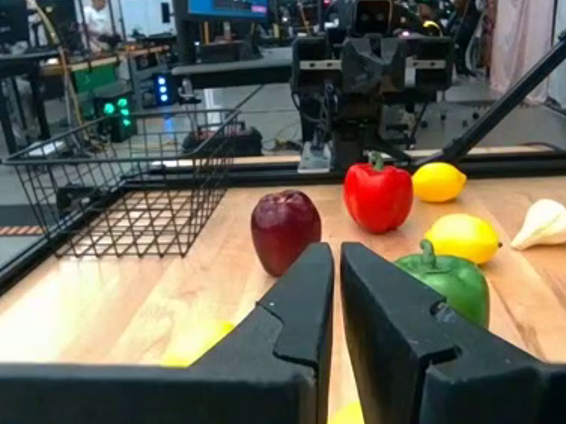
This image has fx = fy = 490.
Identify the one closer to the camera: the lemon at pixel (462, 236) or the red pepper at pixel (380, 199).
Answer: the lemon
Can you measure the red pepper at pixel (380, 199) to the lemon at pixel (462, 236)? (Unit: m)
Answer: 0.106 meters
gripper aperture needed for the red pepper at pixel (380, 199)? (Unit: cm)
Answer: 8.3 centimeters
